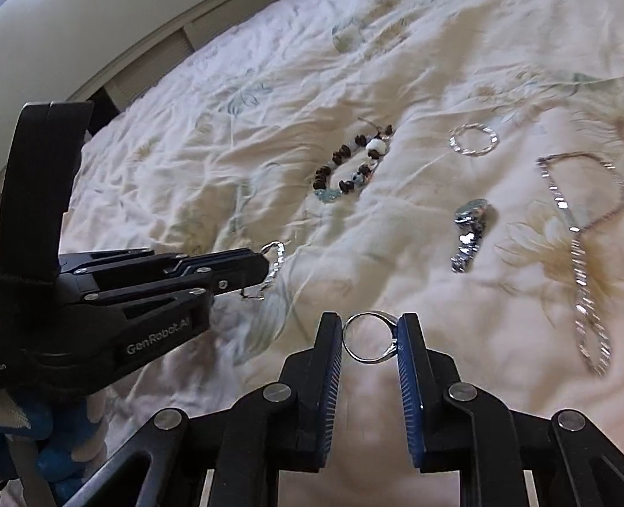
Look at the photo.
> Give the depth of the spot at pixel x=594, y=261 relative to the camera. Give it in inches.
6 in.
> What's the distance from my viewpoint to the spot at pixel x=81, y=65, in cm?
104 cm.
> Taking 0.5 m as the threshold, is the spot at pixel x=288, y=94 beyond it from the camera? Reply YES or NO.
NO.
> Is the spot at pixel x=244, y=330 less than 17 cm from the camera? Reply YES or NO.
NO.
